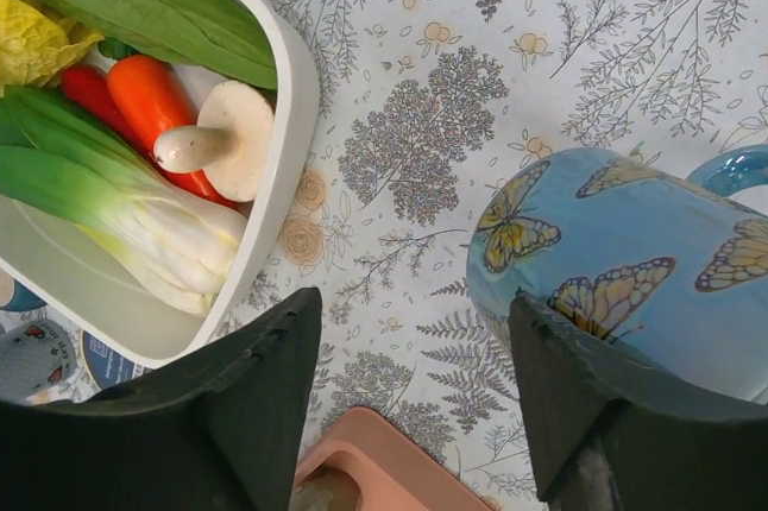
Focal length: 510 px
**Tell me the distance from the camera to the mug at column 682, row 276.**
0.117 metres

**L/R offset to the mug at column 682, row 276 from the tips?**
right: 0.062 metres

